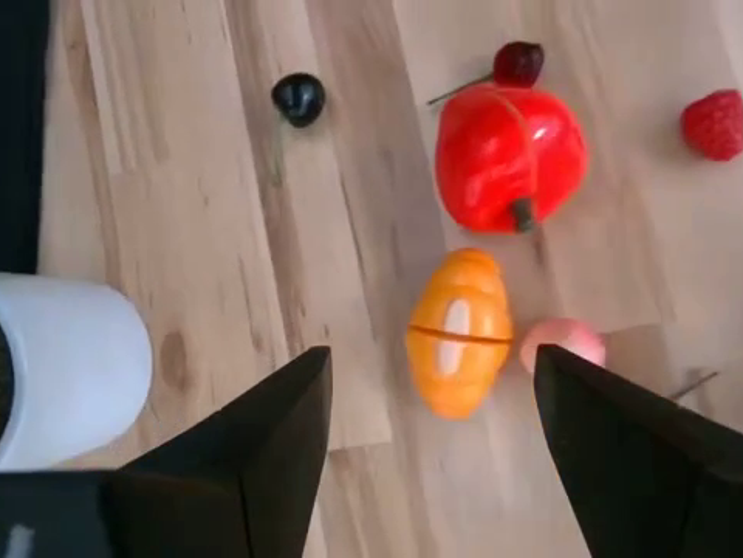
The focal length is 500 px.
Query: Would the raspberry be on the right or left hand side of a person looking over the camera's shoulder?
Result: Right
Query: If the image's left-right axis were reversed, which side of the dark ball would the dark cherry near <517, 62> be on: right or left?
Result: Left
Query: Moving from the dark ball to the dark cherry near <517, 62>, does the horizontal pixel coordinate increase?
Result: Yes
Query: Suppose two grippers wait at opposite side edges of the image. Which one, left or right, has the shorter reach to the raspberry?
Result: Right
